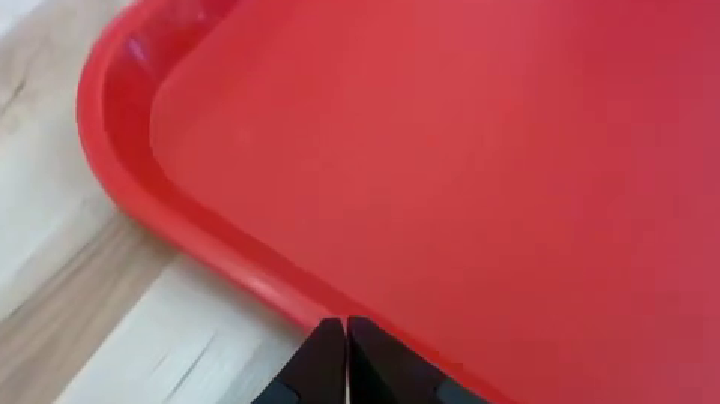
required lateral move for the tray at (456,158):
right
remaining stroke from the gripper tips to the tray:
10 centimeters
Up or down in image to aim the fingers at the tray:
up
